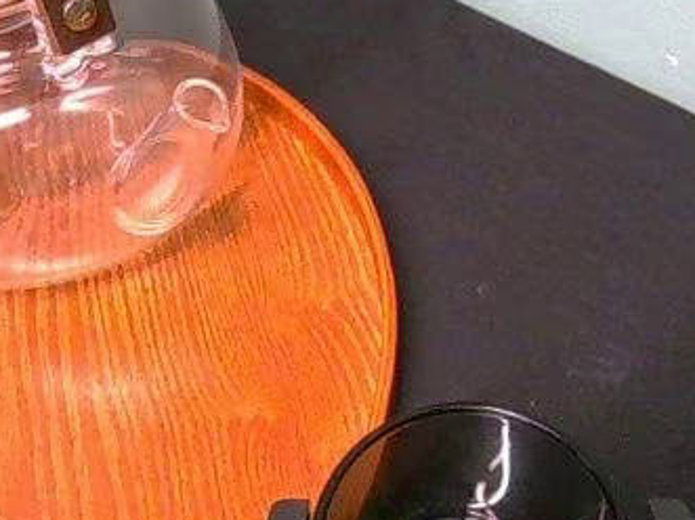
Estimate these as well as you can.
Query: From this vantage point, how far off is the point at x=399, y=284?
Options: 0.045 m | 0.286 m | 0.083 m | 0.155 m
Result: 0.286 m
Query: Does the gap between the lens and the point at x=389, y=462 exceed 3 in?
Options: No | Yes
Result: Yes
